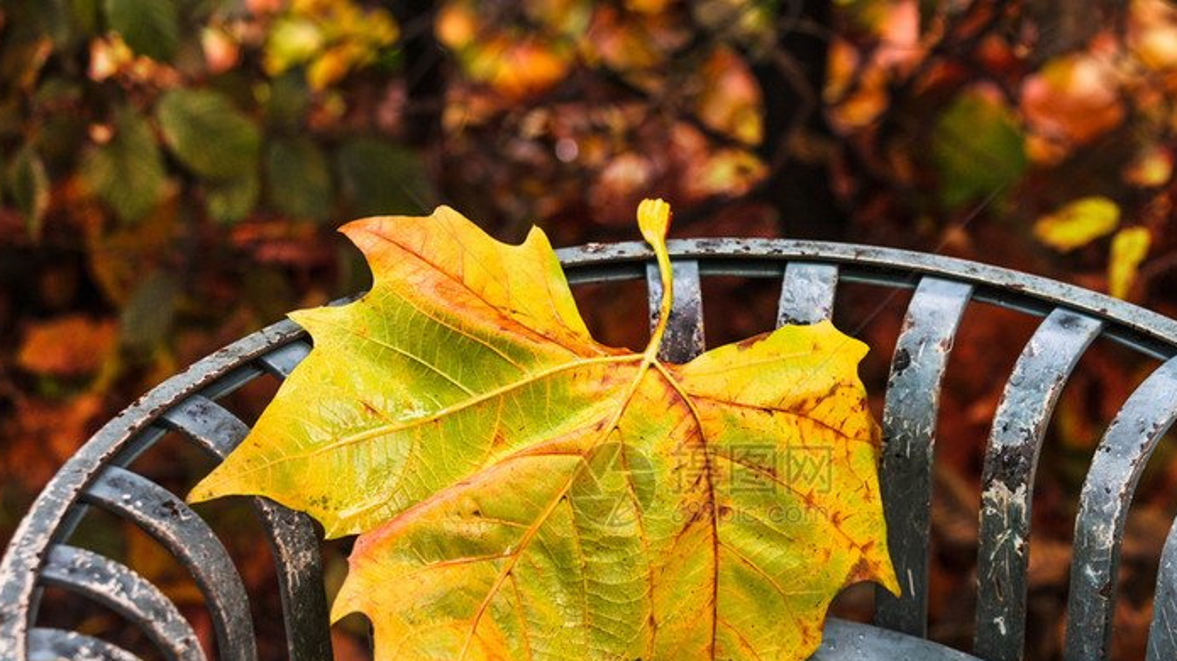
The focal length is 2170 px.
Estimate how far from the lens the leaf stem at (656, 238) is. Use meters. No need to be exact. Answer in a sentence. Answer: The leaf stem at (656, 238) appears at a camera distance of 0.67 m.
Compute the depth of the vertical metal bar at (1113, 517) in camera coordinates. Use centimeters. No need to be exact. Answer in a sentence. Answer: The depth of the vertical metal bar at (1113, 517) is 70 cm.
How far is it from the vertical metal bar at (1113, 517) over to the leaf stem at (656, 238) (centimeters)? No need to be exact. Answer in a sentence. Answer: The distance separating the vertical metal bar at (1113, 517) and the leaf stem at (656, 238) is roughly 17 cm.
